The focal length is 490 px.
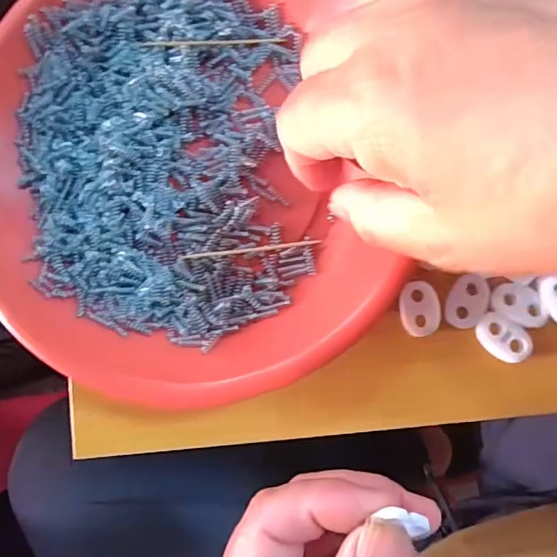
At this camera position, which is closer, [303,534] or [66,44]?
[303,534]

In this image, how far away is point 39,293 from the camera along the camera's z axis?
19.8 centimetres

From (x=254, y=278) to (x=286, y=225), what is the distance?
26 millimetres

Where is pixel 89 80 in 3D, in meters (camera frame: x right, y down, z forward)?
(-0.084, -0.088, 0.216)

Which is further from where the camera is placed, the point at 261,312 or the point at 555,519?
the point at 555,519

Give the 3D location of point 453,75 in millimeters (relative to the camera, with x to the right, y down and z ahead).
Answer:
(37, -42, 102)

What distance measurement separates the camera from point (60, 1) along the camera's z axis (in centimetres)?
20.7

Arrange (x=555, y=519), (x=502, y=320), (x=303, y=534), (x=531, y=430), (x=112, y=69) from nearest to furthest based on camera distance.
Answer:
(x=303, y=534)
(x=502, y=320)
(x=112, y=69)
(x=555, y=519)
(x=531, y=430)

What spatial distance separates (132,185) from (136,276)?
39 millimetres

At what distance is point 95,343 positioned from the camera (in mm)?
194

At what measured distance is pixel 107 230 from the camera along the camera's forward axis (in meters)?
0.205

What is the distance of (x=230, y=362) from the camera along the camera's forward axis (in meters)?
0.190

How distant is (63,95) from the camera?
0.213 metres

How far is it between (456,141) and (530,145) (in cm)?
1.4

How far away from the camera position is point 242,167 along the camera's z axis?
0.687 feet

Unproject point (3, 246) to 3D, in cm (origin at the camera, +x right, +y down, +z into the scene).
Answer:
(-11.3, -1.3, 20.0)

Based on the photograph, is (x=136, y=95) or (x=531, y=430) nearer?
(x=136, y=95)

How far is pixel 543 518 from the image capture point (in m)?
0.253

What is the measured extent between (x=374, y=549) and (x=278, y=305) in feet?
0.308

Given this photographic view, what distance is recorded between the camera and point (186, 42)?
21.0cm

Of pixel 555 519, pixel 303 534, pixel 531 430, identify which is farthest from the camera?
pixel 531 430

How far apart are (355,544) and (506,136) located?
0.115 m
